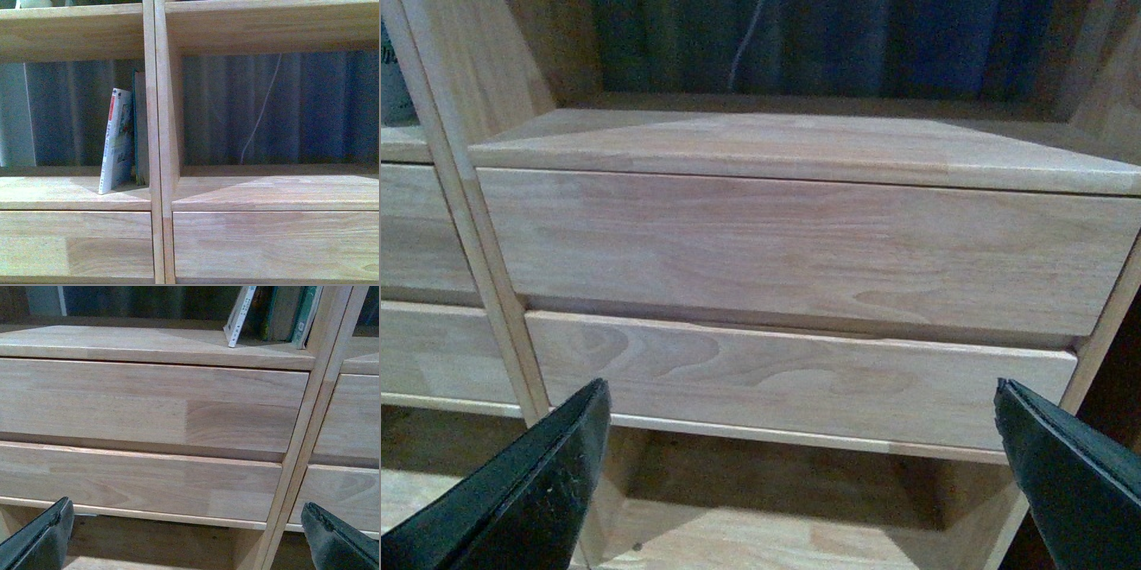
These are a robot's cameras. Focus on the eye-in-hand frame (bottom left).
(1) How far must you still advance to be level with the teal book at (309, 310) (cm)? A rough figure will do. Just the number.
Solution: 36
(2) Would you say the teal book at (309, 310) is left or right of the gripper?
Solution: right
